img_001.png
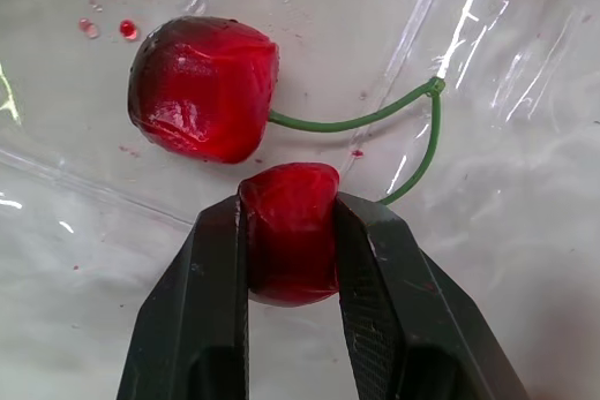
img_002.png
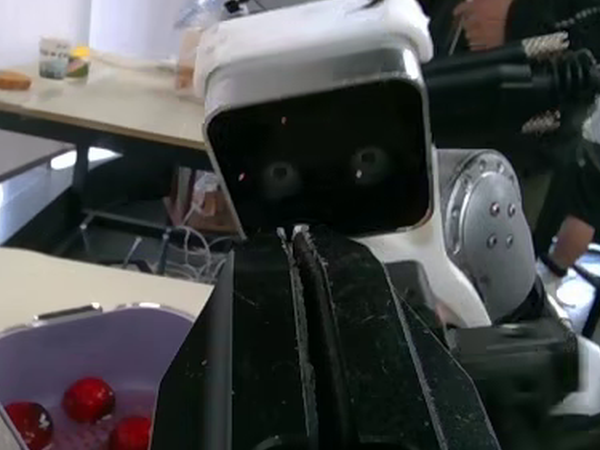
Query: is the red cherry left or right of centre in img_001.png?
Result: Left.
